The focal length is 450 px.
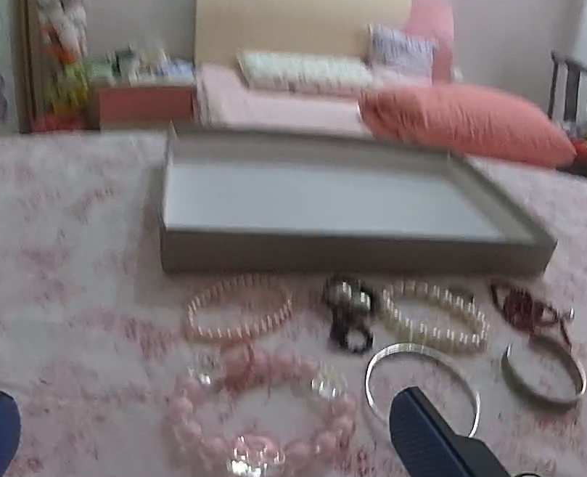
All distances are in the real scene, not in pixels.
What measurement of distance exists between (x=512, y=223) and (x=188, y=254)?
31.3 cm

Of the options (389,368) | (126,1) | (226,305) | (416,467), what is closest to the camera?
(416,467)

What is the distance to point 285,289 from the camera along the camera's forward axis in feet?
0.934

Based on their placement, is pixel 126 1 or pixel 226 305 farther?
pixel 126 1

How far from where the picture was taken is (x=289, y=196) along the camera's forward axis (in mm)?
398

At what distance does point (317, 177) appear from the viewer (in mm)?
443

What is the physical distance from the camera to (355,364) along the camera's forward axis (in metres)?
0.238

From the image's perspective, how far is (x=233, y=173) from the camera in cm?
42.2

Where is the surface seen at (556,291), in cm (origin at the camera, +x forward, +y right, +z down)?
(34.2, 23.5, 4.1)

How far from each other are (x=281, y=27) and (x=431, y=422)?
7.741 feet

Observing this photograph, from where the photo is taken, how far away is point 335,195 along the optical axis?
1.358 ft

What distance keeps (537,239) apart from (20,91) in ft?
7.440

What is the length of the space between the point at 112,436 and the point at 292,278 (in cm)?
15.9

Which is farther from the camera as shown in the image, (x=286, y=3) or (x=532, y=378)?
(x=286, y=3)

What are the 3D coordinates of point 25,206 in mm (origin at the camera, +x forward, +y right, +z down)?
(325, -222, -30)

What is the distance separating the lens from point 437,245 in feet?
1.010

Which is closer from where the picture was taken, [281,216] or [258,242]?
[258,242]

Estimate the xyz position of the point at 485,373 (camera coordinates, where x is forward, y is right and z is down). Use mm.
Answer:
(246, 120, 78)

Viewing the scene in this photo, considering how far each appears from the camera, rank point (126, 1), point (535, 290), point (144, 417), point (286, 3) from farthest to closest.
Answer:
point (286, 3) → point (126, 1) → point (535, 290) → point (144, 417)

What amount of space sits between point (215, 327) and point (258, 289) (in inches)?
1.79

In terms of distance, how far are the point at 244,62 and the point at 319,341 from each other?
6.524 ft

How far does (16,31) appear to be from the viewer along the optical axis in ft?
5.516

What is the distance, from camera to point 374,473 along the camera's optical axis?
0.594 feet
